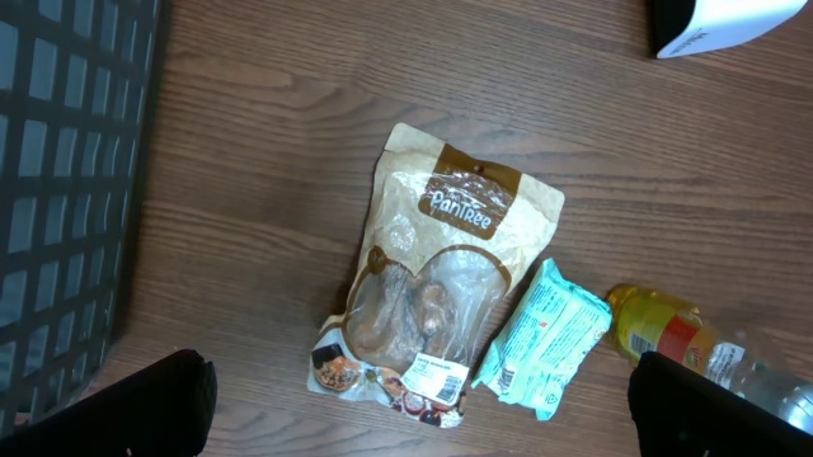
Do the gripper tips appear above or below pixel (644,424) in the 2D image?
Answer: above
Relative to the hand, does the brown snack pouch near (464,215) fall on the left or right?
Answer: right
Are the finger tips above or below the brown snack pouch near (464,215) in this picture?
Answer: below
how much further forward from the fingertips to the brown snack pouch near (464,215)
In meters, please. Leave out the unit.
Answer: 0.236
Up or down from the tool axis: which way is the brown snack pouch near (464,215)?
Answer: down
